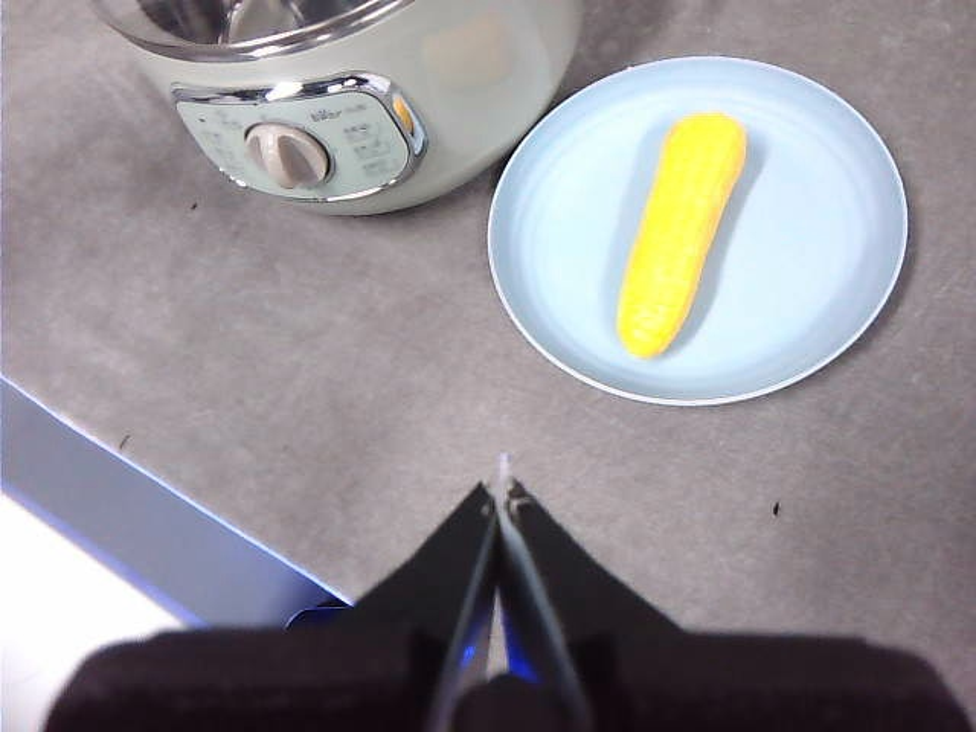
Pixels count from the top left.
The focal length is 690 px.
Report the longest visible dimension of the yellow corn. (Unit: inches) 5.1
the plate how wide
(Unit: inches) 8.0
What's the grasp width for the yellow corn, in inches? 1.4
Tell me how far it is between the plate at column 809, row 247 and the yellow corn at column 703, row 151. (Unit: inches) 2.9
